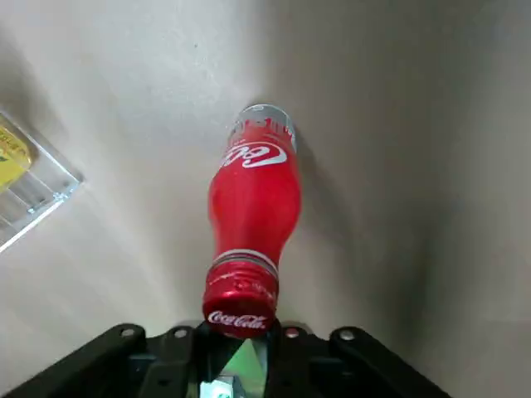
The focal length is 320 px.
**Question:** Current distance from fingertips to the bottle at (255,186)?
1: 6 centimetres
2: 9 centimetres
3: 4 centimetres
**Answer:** 1

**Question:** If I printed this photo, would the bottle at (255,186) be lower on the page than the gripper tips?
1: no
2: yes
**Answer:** 1

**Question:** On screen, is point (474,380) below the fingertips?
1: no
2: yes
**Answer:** 2

